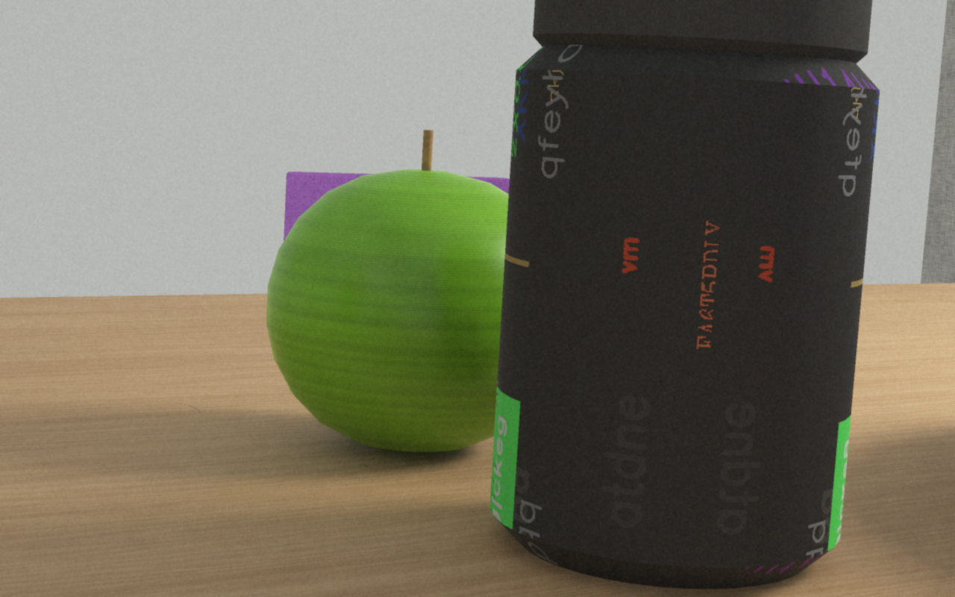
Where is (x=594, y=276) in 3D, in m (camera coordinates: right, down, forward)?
(0.021, -0.004, 0.290)

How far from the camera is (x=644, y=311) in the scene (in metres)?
0.286

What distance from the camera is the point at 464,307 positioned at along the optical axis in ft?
1.196

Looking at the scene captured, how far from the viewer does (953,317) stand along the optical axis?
749 mm

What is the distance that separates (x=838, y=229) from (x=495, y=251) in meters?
0.100

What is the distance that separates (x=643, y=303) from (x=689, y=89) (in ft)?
0.128

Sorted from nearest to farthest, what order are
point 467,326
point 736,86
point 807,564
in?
point 736,86
point 807,564
point 467,326

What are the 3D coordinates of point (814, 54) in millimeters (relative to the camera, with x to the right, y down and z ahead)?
(62, -45, 289)

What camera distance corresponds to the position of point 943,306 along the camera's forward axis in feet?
2.602

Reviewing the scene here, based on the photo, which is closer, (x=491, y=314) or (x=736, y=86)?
(x=736, y=86)

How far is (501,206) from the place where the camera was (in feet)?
1.252

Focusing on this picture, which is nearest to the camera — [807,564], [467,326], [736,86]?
[736,86]

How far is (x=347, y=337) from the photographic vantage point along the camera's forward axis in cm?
36.6

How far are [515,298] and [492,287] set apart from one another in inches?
2.38

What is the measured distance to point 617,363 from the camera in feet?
0.949

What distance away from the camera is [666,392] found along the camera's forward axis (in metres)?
0.287

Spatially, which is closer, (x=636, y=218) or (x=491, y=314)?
(x=636, y=218)

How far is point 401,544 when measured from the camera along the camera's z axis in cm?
31.6

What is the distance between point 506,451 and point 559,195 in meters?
0.053

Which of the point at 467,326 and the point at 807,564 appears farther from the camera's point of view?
the point at 467,326

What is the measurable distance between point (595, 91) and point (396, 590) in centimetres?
9.7

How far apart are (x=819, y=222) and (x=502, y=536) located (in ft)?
0.304

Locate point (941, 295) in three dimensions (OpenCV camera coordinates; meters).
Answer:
(0.247, -0.001, 0.842)
